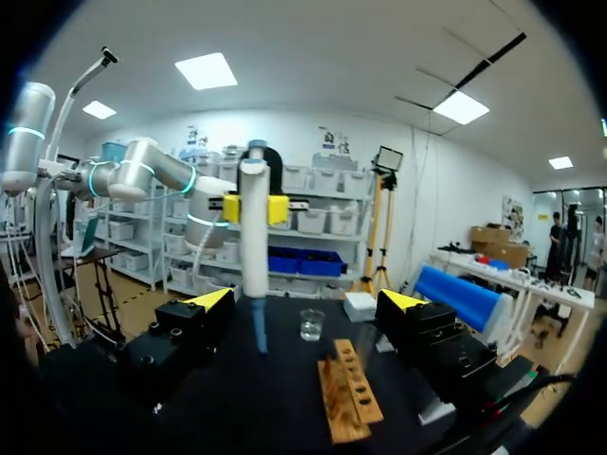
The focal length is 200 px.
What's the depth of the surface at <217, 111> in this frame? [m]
2.437
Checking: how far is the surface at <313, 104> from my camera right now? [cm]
238.5
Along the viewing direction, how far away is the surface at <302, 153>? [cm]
247.4
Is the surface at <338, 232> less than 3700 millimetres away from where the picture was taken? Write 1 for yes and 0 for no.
1
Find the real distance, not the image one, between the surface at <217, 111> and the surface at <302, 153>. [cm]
147.7
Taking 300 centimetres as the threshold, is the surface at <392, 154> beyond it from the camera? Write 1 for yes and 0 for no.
0
